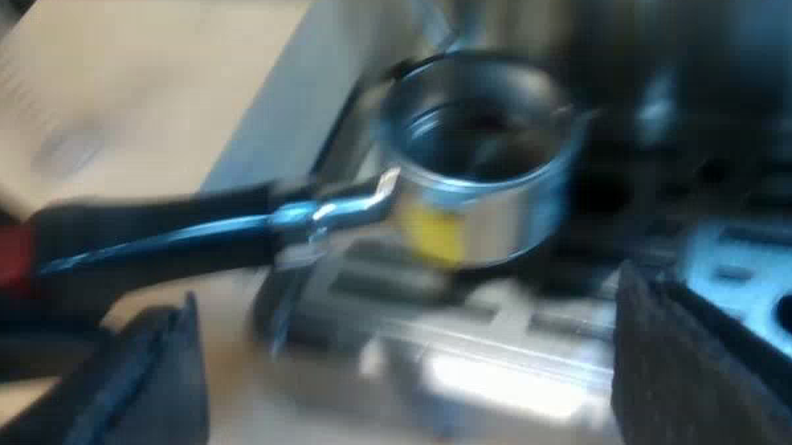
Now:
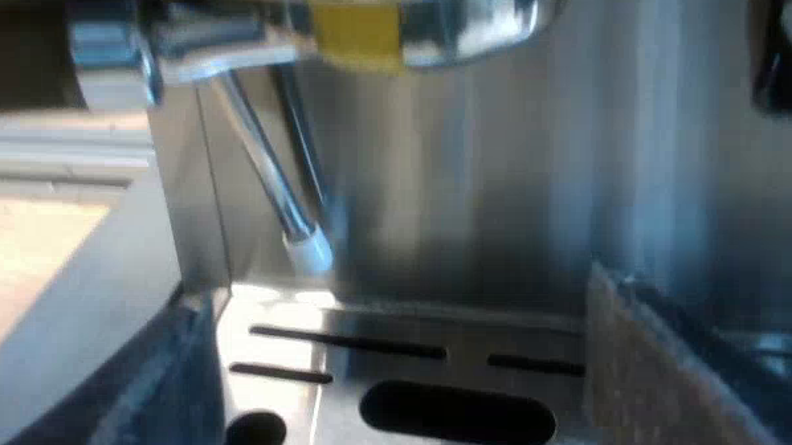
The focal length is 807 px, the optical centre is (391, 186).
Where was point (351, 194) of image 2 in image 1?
[474, 21]
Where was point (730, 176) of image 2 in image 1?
[781, 0]
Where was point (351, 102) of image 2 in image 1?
out of view
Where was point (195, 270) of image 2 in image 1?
[362, 80]
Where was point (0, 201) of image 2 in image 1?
[210, 14]
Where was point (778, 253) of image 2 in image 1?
out of view
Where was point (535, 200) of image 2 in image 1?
[622, 23]
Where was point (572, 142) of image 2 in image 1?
out of view
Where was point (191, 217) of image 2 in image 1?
[355, 41]
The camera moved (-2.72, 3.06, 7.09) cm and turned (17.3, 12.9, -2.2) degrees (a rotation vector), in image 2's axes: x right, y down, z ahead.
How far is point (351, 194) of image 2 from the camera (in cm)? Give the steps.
Match in image 1: (474, 21)
Lens distortion: small
Without the rotation = (474, 21) rotated by (-17.3, -12.9, 2.2) degrees = (292, 268)
Disparity in y = 268 - 194 = 74 px
Pixels from centre = 268 - 186 = 82 px
Depth = (focal length * move down - pixels from centre * move ahead) / disparity = (807 * 3.06 - 82 * 7.09) / 74 = (2469.42 - 581.38) / 74 = 1888.04 / 74 = 25.5 cm
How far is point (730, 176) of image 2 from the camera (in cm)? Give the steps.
Match in image 1: (781, 0)
Lens distortion: small
Without the rotation = (781, 0) rotated by (-17.3, -12.9, 2.2) degrees = (571, 263)
Disparity in x = 571 - 730 = -159 px
Pixels from centre = 571 - 391 = 180 px
Depth = (focal length * move right - pixels from centre * move ahead) / disparity = (807 * (-2.72) - 180 * 7.09) / (-159) = (-2195.04 - 1276.2) / (-159) = -3471.24 / (-159) = 21.8 cm
